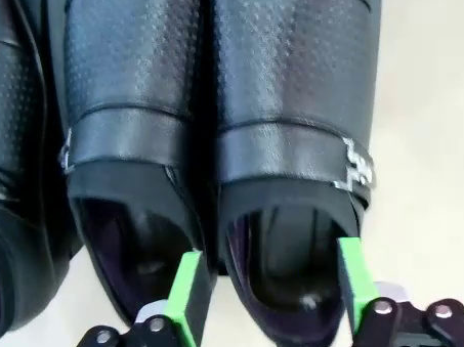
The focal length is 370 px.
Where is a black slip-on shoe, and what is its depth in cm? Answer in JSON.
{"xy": [294, 36], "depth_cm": 15.3}
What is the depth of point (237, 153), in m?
0.141
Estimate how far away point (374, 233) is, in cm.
34.0
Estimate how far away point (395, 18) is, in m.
0.305
